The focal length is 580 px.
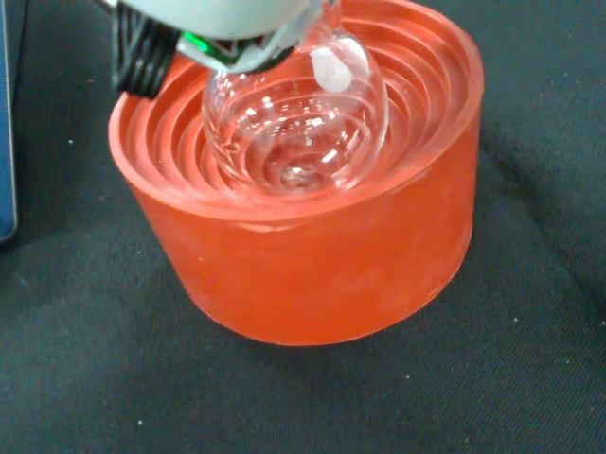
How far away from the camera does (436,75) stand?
0.501 feet

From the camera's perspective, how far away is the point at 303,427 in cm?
13.7

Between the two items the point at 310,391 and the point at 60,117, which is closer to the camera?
the point at 310,391

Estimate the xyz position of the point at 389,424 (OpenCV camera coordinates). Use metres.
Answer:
(0.019, 0.045, 0.134)

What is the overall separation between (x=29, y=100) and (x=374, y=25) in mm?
172

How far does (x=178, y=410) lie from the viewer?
5.71 inches

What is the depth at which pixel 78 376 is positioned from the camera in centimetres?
15.7

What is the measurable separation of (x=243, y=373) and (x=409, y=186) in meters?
0.07

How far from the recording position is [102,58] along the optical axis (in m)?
0.28

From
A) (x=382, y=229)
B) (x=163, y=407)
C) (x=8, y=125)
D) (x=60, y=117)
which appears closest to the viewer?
(x=382, y=229)

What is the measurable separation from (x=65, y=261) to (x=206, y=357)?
0.215 ft

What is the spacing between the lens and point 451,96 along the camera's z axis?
0.14m

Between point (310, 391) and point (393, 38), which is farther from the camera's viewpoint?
point (393, 38)

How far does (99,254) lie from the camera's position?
7.38 inches

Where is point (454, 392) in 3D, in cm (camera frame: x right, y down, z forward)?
(3.5, 3.9, 13.7)

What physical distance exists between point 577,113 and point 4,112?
7.94 inches

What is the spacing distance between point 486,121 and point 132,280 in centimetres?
12.9

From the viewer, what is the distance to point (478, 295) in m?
0.15

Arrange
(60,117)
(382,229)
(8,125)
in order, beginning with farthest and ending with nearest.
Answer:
(60,117) → (8,125) → (382,229)

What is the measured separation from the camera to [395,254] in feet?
0.44

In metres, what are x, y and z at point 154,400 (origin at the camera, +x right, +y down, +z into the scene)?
(-0.038, 0.044, 0.148)

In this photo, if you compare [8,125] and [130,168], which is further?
[8,125]
